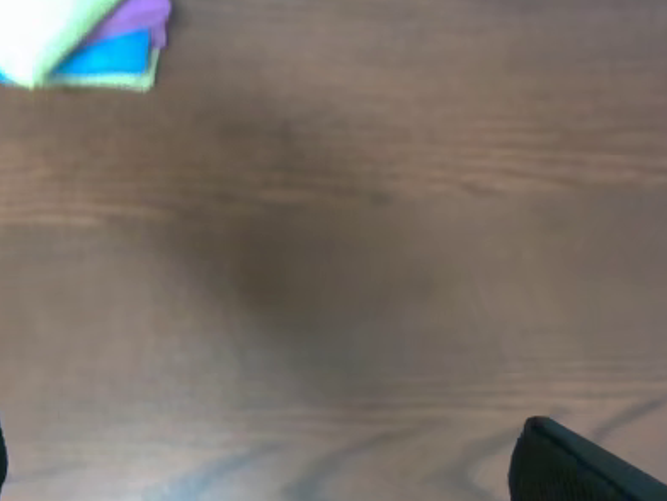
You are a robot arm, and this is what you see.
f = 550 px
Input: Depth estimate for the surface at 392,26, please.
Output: 539 millimetres
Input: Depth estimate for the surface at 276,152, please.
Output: 474 millimetres
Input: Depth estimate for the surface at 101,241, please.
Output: 422 millimetres
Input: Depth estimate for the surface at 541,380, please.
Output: 447 millimetres
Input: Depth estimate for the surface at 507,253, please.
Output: 478 millimetres
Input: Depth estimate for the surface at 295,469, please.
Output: 394 millimetres
